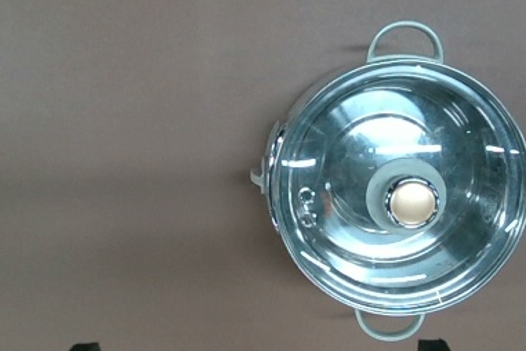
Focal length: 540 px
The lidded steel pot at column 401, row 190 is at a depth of 17.4 in.
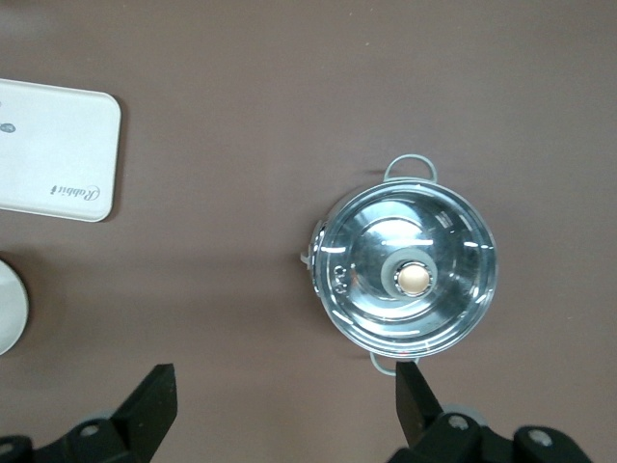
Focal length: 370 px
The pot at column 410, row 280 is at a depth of 17.6 in.
